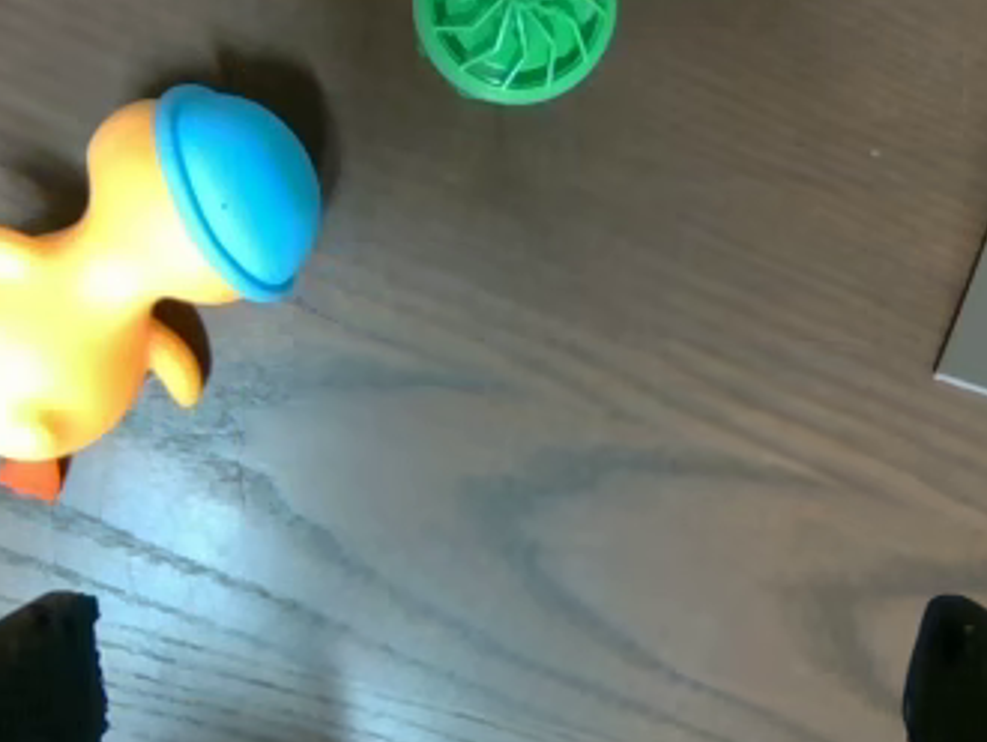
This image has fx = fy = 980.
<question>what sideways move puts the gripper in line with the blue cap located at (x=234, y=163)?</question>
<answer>Left 5.6 centimetres</answer>
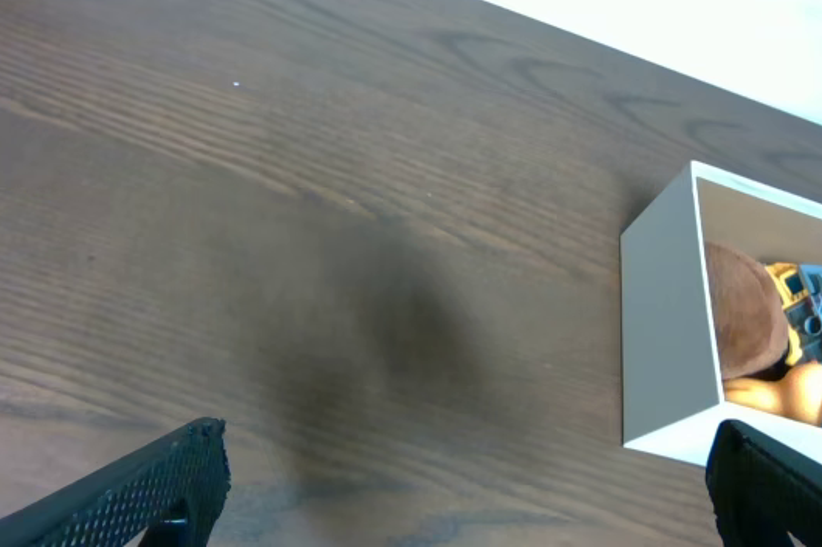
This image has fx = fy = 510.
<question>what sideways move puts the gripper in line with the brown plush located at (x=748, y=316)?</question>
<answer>Right 18.6 centimetres</answer>
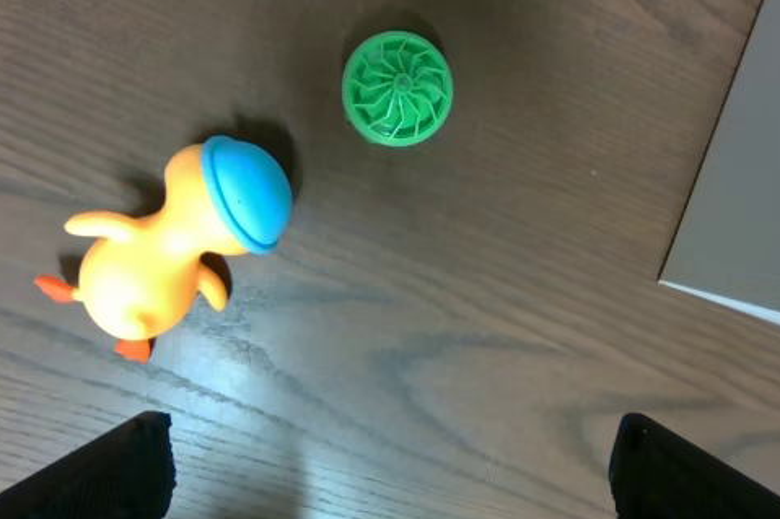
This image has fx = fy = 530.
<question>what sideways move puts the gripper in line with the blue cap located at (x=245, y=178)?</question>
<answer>Left 5.6 centimetres</answer>
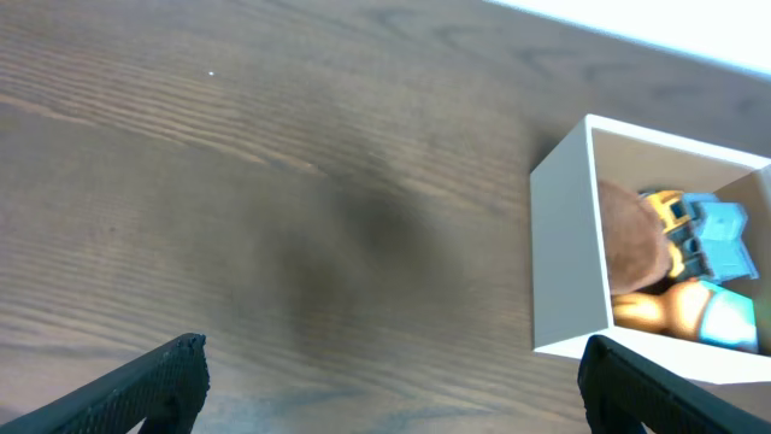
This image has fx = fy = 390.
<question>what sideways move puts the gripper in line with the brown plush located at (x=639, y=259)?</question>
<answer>Right 19.8 centimetres</answer>
